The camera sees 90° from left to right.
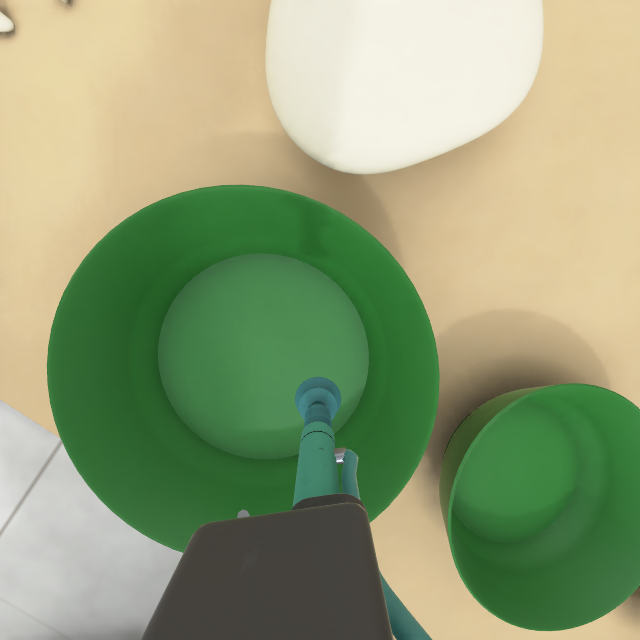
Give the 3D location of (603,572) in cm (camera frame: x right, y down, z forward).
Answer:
(32.2, 28.6, 35.9)

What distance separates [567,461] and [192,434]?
0.48m

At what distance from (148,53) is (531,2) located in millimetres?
379

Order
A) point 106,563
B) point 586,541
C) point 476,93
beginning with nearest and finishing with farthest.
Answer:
point 476,93 < point 586,541 < point 106,563

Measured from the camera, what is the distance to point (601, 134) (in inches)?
14.42

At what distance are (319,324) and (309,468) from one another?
26.5 centimetres

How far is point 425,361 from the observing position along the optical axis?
298 mm

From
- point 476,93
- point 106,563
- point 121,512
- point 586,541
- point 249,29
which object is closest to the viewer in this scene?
point 476,93

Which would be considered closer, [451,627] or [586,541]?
[586,541]

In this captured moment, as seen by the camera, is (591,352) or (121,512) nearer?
(121,512)

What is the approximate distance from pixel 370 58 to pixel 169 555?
2.067ft

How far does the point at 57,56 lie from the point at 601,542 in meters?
0.84

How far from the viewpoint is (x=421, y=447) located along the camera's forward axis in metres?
0.30

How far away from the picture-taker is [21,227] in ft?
1.24

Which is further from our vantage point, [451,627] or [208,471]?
[451,627]

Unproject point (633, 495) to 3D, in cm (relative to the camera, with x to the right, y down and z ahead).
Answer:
(36.4, 20.4, 36.7)

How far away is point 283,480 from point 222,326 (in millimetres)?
202

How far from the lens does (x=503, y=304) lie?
0.39m

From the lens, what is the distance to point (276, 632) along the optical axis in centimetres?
3.7

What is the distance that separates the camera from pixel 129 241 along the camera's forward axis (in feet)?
0.94

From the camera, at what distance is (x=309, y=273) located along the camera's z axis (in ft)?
1.24

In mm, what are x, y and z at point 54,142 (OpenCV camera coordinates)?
(-308, -206, 367)

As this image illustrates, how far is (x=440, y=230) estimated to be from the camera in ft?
1.25
